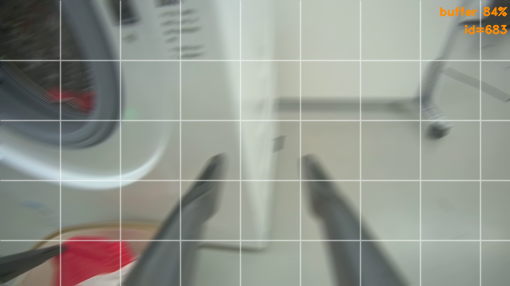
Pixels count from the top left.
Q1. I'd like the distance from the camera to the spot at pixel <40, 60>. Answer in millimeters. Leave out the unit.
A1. 412

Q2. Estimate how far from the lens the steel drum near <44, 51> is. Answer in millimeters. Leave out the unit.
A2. 435

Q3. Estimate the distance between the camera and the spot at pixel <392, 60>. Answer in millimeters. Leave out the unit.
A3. 669

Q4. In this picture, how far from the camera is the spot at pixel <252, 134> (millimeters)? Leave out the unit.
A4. 279

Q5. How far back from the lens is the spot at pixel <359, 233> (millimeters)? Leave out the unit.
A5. 66

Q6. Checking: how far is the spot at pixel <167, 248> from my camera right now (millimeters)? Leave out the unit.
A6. 61

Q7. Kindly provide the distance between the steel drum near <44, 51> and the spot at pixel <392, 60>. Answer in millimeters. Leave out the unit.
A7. 1006

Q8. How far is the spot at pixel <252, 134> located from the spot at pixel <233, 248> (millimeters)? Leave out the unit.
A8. 309

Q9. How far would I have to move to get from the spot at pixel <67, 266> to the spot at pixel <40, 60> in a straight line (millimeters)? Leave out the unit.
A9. 441

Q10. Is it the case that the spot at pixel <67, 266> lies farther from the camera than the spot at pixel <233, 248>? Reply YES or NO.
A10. NO

